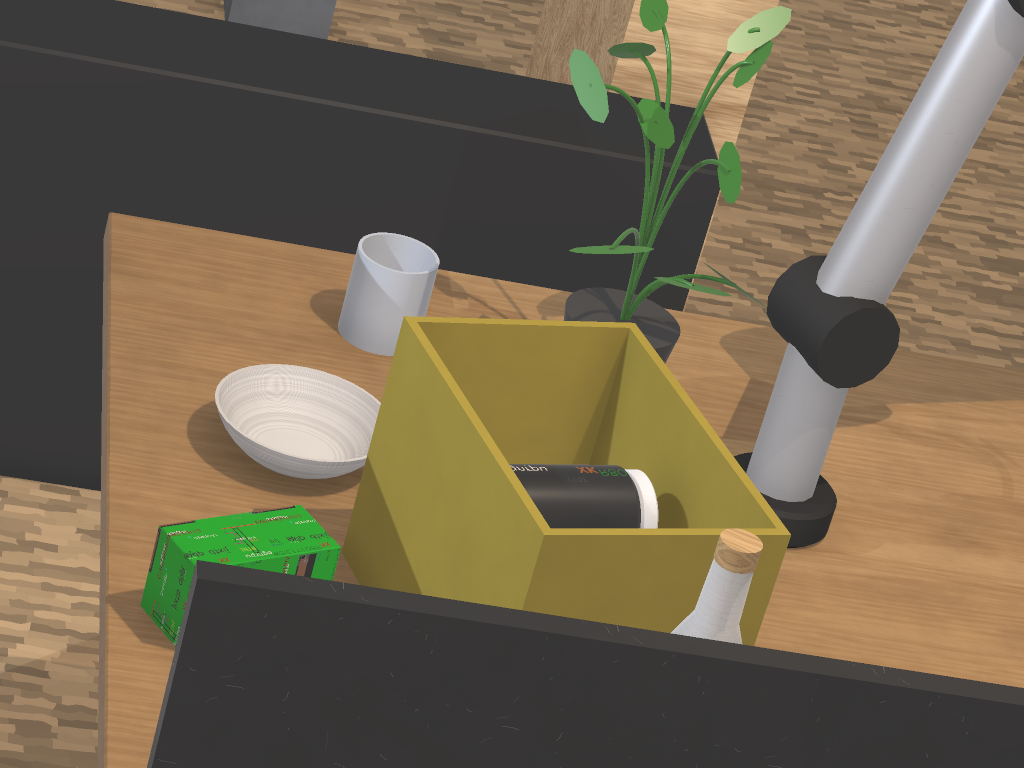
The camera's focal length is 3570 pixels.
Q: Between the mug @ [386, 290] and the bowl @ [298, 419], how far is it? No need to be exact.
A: 0.2 m
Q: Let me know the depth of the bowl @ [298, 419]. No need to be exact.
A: 3.0 m
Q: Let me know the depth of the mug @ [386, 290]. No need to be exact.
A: 3.1 m
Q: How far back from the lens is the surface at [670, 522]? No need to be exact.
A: 2.8 m
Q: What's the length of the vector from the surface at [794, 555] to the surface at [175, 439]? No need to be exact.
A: 0.5 m
